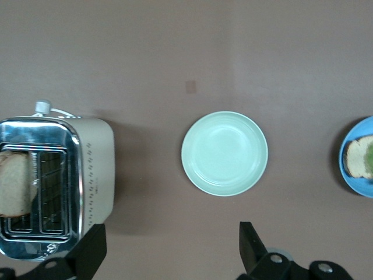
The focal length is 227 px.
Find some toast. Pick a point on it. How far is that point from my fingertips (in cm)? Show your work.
Where the fingertips would meet: pixel (174, 228), depth ≈ 16.4 cm
Toast: pixel (14, 185), depth ≈ 35.4 cm
Ahead = object depth - fingertip depth = 35.4 - 16.4 = 19.0 cm
Right of the fingertips ≈ -26.4 cm
Down from the fingertips ≈ 0.6 cm
Straight-line distance = √(ahead² + right² + down²) = √(19.0² + (-26.4)² + 0.6²) = 32.5 cm
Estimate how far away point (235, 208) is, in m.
0.561
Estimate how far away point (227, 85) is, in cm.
52.8
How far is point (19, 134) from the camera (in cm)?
35.7
